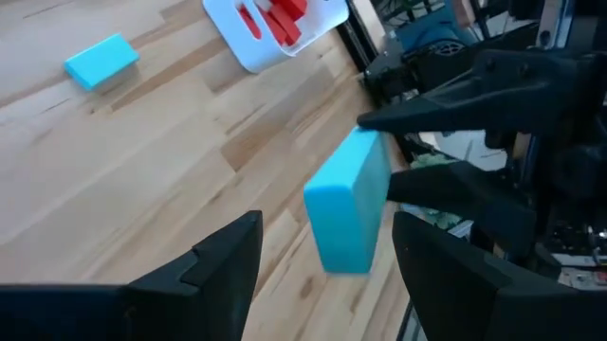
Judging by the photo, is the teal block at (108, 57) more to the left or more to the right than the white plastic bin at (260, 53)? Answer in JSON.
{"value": "left"}
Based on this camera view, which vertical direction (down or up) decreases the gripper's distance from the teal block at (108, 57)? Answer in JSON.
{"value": "up"}
